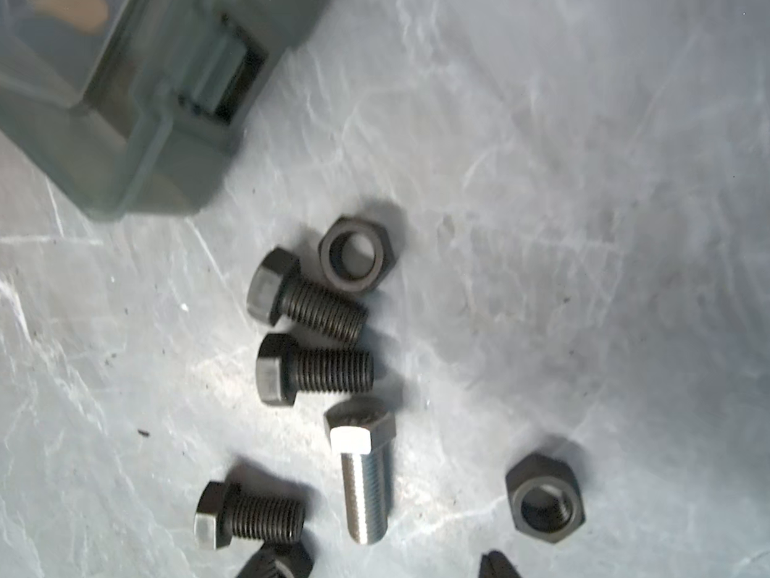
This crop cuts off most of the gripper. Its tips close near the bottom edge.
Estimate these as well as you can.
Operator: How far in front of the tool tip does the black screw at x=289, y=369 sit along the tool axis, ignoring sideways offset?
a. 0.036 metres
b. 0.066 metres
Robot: b
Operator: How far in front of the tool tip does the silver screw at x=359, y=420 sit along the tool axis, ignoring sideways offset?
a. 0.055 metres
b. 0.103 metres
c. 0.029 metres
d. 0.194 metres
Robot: a
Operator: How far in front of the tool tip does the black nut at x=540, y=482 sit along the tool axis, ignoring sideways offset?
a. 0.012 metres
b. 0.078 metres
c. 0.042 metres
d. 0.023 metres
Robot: c
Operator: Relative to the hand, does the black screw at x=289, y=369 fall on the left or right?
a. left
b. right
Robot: a
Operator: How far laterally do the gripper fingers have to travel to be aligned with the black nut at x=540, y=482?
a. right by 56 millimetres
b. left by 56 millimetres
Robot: a
